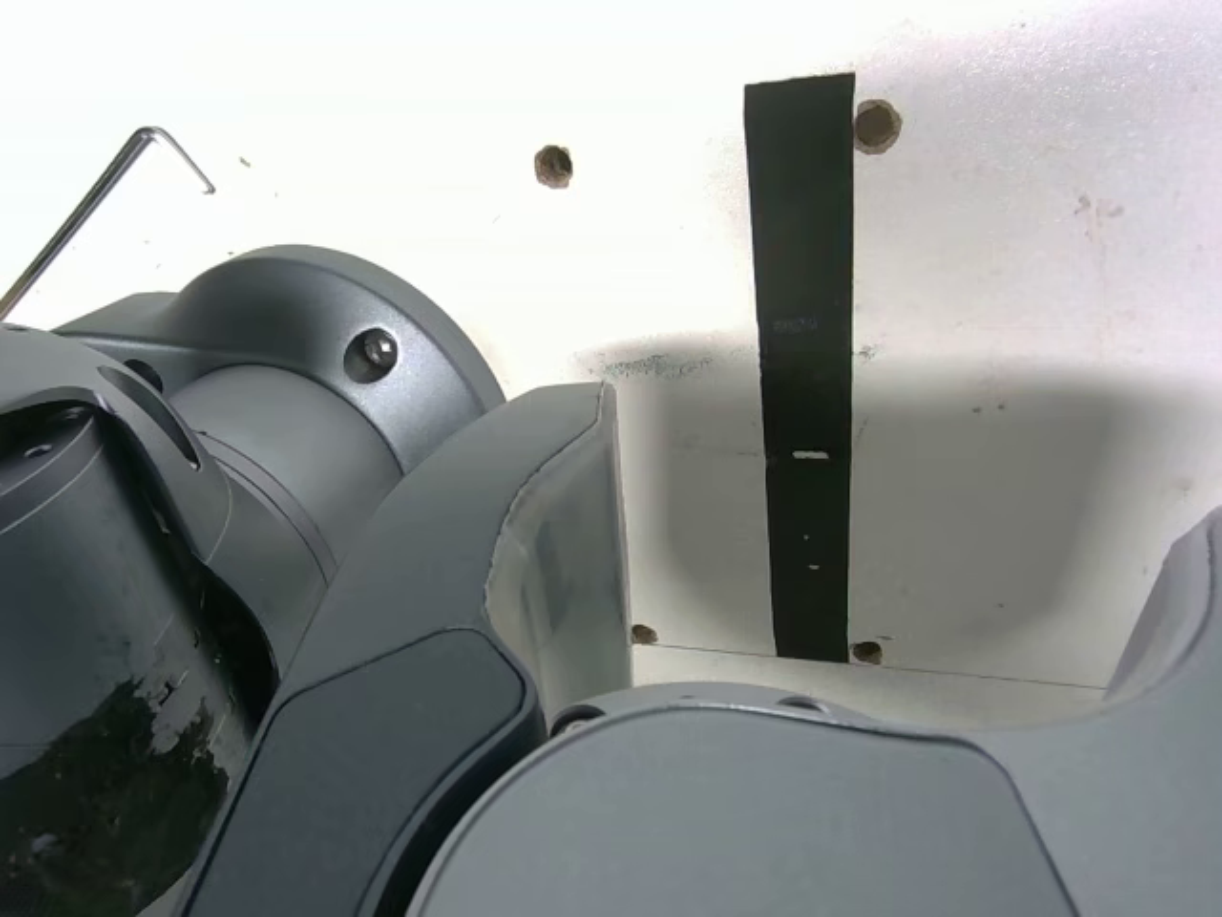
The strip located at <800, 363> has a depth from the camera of 0.166 m.
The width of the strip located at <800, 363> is 0.019 m.
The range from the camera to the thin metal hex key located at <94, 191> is 0.191 m.
